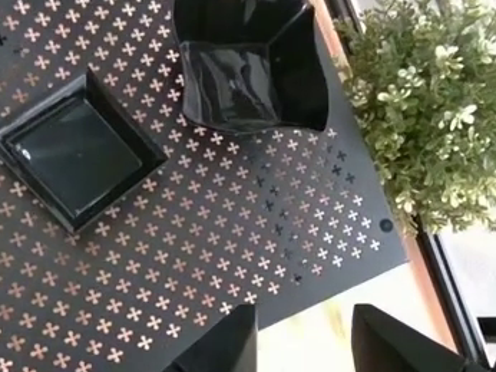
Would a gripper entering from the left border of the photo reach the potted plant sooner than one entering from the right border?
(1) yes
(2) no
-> 2
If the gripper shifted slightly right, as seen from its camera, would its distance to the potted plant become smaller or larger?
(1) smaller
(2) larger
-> 1
